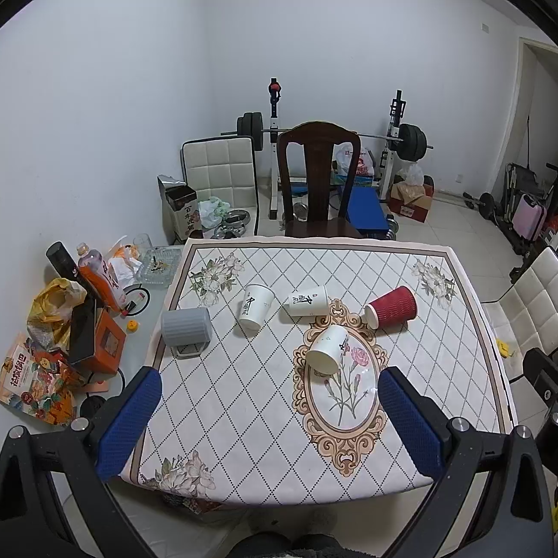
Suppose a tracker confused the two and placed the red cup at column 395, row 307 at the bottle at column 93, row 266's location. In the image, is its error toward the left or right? Left.
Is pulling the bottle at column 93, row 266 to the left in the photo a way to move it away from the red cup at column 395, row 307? Yes.
